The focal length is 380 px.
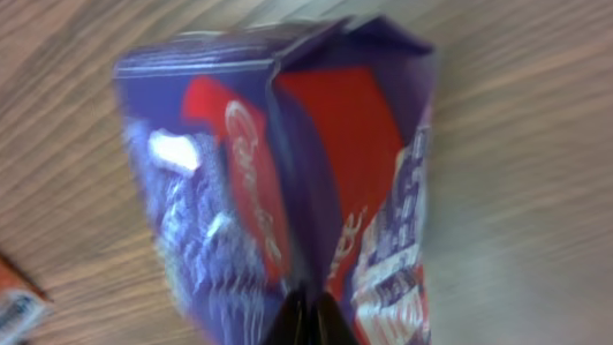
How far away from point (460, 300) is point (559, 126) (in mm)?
106

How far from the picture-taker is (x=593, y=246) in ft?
0.624

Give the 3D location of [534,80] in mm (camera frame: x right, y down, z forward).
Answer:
(103, -42, 168)

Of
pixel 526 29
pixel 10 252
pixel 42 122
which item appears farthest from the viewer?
pixel 10 252

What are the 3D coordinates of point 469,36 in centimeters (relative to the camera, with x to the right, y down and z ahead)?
(7.2, -6.0, 16.5)

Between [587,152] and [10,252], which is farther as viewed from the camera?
[10,252]

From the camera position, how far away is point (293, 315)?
7.8 centimetres

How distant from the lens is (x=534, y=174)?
0.182 m

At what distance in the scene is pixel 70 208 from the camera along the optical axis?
22.2cm

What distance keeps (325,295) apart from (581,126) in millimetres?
158

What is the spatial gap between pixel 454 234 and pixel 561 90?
8.5 cm

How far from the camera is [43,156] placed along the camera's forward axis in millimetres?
212

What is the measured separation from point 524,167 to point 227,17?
160 millimetres

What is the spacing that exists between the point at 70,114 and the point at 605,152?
0.889ft

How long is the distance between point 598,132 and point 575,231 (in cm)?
5.2

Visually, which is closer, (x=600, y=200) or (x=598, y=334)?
(x=600, y=200)

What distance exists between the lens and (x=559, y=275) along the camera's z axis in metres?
0.198

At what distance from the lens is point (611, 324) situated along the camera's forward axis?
0.204 m

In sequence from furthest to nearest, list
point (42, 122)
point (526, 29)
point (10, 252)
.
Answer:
1. point (10, 252)
2. point (42, 122)
3. point (526, 29)

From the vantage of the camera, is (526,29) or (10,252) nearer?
(526,29)

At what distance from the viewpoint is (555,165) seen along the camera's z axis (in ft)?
0.588

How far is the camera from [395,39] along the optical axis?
0.552ft

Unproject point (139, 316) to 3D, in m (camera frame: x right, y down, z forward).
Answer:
(-0.109, 0.094, 0.243)
